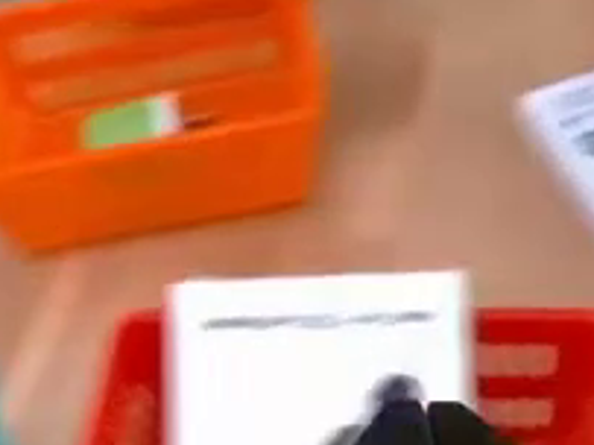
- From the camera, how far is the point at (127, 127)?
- 0.40 m
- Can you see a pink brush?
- Nope
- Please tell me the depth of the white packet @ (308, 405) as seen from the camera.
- 0.27 m
